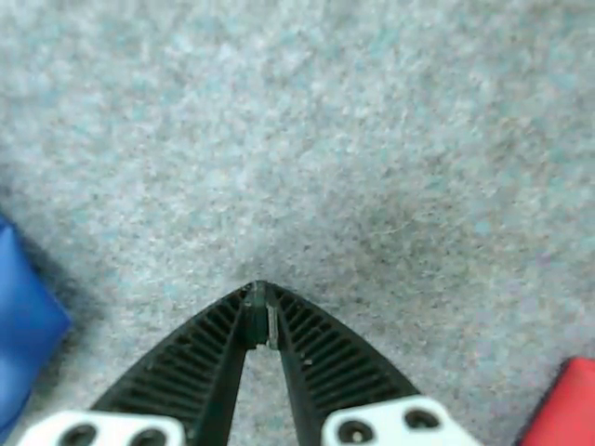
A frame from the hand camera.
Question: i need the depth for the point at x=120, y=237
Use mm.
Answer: 111 millimeters, roughly.

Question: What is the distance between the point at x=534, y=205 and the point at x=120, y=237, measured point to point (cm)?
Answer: approx 10.7 centimeters

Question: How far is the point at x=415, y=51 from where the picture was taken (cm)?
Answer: The depth is 9.4 centimeters.

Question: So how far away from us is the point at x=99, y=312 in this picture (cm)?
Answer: Close to 11.9 centimeters.

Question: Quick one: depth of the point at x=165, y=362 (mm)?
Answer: The depth is 89 millimeters.

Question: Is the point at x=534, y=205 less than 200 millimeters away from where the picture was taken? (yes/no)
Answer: Yes

